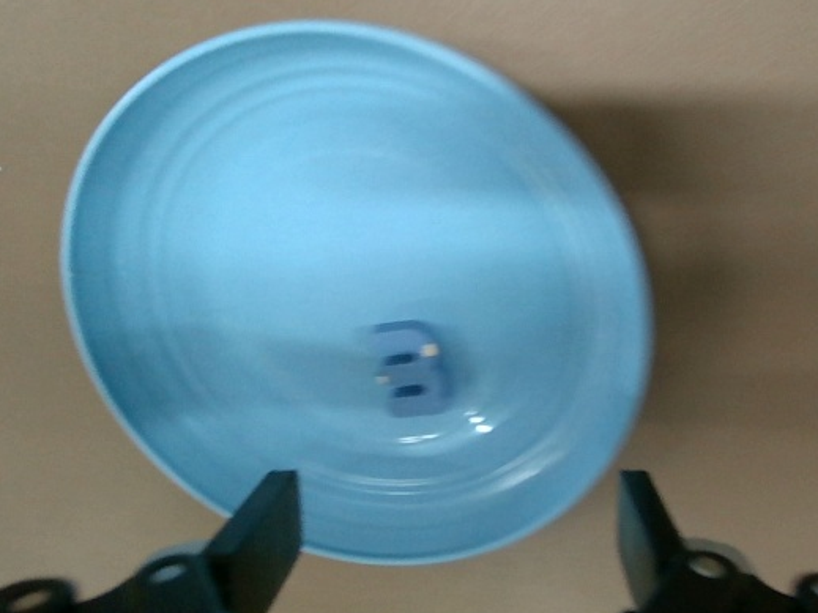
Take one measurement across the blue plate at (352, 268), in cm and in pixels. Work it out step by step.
Actual size ≈ 19.3 cm
Opposite edges: (79, 168), (635, 412)
Apparent size = √((635 - 79)² + (412 - 168)²) = 607 px
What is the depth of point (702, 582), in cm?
10.3
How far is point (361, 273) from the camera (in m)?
0.22
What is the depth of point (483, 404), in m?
0.23
